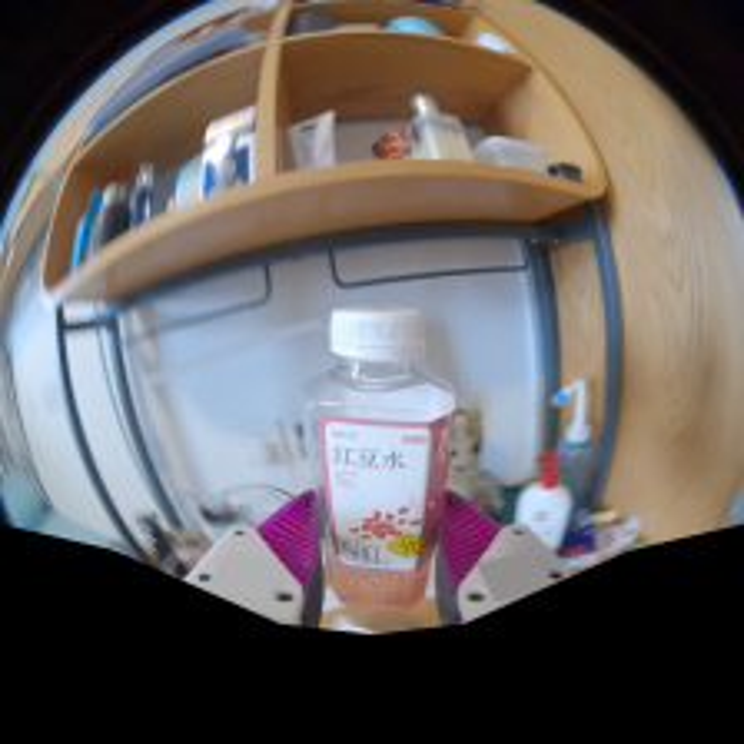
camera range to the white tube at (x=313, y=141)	22 centimeters
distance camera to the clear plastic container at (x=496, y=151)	21 centimeters
